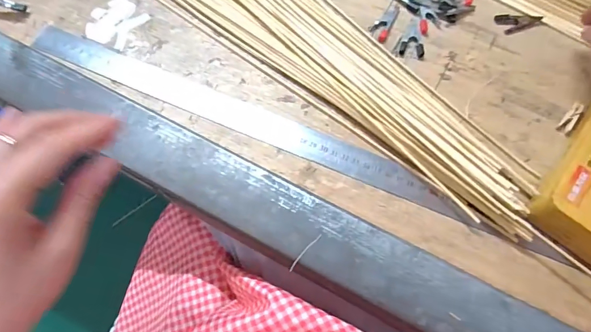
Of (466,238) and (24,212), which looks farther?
(466,238)

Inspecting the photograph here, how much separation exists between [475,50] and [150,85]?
0.319 metres

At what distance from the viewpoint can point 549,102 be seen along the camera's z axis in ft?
1.232

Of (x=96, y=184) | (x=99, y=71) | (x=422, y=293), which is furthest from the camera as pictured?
(x=99, y=71)

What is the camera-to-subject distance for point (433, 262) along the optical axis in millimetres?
316

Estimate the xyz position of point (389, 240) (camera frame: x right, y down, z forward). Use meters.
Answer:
(0.075, 0.060, 0.322)

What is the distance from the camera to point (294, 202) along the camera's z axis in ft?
1.090

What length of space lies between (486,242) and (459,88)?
146 millimetres

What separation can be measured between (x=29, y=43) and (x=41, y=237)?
0.271m

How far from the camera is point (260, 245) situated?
1.056ft

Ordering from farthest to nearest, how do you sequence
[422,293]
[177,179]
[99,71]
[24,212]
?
[99,71] → [177,179] → [422,293] → [24,212]

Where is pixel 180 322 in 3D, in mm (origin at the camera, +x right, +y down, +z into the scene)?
(-117, 160, 410)

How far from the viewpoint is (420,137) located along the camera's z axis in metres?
0.352

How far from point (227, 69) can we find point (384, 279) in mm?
238

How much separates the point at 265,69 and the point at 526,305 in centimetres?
29.5

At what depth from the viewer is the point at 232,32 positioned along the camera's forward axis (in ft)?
1.302

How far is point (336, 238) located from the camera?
1.054 ft

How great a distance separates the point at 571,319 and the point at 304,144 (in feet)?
0.814

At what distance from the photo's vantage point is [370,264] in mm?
313

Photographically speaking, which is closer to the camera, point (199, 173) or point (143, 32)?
point (199, 173)

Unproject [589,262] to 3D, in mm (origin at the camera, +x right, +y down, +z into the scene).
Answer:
(231, 76, 316)

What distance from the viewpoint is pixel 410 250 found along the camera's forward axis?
32.0 centimetres

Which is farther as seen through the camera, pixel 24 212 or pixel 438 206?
pixel 438 206
